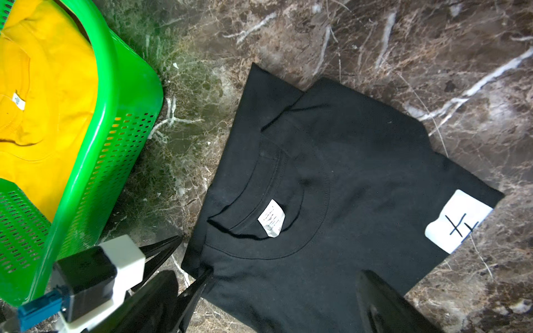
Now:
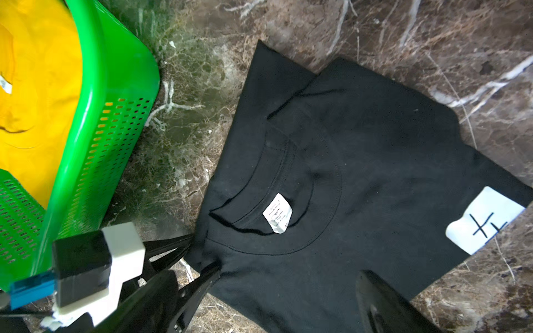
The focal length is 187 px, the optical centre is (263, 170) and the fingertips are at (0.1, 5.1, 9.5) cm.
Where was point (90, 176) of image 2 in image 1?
[95, 185]
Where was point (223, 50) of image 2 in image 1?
[221, 70]
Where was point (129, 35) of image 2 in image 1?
[137, 57]
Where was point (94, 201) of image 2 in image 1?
[97, 210]
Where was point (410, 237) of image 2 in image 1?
[393, 238]
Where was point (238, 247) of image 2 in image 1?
[234, 252]
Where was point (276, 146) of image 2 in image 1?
[269, 156]
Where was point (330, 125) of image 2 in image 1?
[316, 136]
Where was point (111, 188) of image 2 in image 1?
[113, 197]
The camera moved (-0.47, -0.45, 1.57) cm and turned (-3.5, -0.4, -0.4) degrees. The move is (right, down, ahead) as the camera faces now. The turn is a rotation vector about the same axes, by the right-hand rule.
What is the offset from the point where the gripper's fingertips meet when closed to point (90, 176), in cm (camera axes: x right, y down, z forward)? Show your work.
Same point in image 1: (95, 185)
Lens distortion: small
Corrected for the turn = (95, 185) rotated by (3.5, 0.4, 0.4) degrees = (98, 172)
Shift in x = 98 - 90 = 8 px, too small to triangulate
Depth by eye ≈ 19.8 cm
Right of the camera = (x - centre x) × depth / focal length = (90 - 263) × 19.8 / 187 = -18.3 cm
Down from the camera = (y - centre y) × depth / focal length = (176 - 170) × 19.8 / 187 = 0.6 cm
From the fingertips = (right, down, depth) - fingertips = (-18.3, 0.6, 19.8) - (0.1, 5.1, 9.5) = (-18.4, -4.5, 10.3) cm
Would the fingertips close on that exact spot? no
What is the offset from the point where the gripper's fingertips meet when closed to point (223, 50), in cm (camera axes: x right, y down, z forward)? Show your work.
Same point in image 1: (221, 70)
Lens distortion: small
Corrected for the turn = (221, 70) rotated by (3.5, 0.4, 0.4) degrees = (222, 55)
Shift in y = 55 - 50 = 5 px, too small to triangulate
Depth by eye ≈ 19.3 cm
Right of the camera ≈ -4.2 cm
Down from the camera ≈ -11.6 cm
From the fingertips = (right, down, depth) - fingertips = (-4.2, -11.6, 19.3) - (0.1, 5.1, 9.5) = (-4.3, -16.7, 9.8) cm
Would the fingertips close on that exact spot? no
